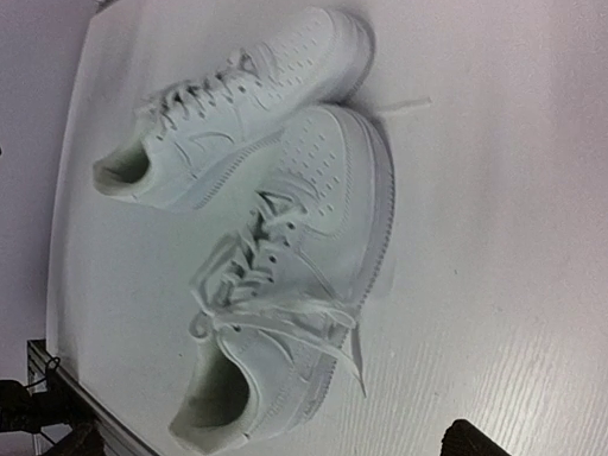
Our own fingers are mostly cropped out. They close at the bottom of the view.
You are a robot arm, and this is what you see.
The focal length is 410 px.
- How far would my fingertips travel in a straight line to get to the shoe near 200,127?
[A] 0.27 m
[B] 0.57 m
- [A] 0.27 m
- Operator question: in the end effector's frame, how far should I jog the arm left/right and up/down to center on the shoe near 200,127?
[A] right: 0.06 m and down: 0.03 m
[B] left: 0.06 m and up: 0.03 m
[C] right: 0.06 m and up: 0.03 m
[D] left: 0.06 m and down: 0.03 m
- [B] left: 0.06 m and up: 0.03 m
